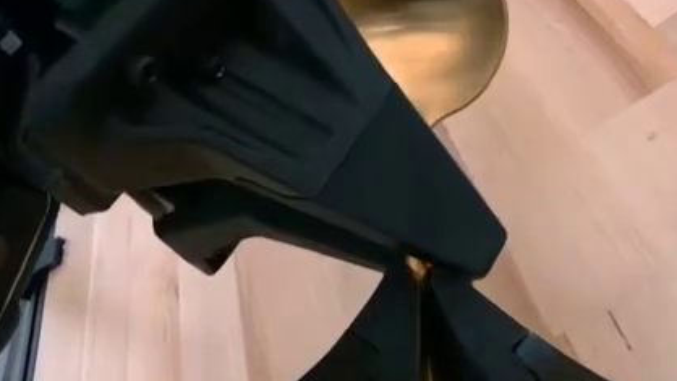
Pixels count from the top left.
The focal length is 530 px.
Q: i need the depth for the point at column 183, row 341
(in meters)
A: About 0.298 meters.
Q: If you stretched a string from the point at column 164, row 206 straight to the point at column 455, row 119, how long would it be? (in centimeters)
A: About 14.9 centimeters.
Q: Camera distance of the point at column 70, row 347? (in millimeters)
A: About 368 millimeters.
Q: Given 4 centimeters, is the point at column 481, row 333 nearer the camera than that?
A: No.
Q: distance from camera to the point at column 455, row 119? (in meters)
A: About 0.246 meters.
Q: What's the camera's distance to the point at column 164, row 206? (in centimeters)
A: About 14.4 centimeters.
